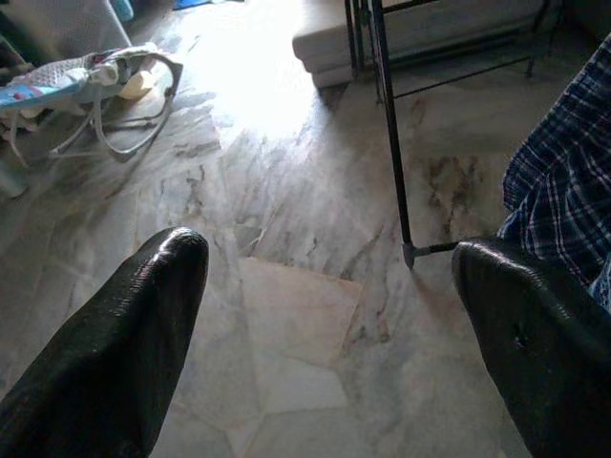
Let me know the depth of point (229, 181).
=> About 1.153 m.
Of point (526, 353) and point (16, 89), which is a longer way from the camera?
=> Point (16, 89).
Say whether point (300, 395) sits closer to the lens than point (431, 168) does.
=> Yes.
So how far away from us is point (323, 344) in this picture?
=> About 0.778 m.
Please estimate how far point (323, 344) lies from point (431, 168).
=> About 0.536 m.
